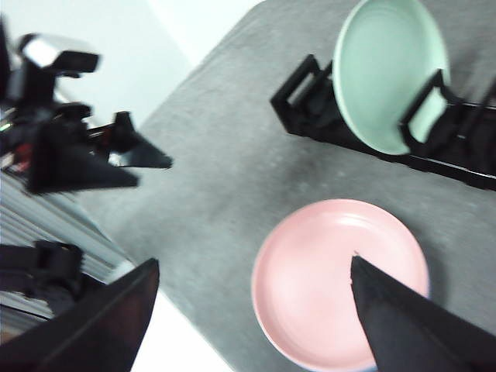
Input: Please state whether the green plate @ column 390, row 46 is down or up from the pink plate @ column 304, row 304 in the image frame.
Output: up
Input: The gripper should line up with the green plate @ column 390, row 46; which way should it move sideways?
Output: right
Input: For a robot that picked up the green plate @ column 390, row 46, which way would it carry it to reach the pink plate @ column 304, row 304, left or right in the frame?
Output: left
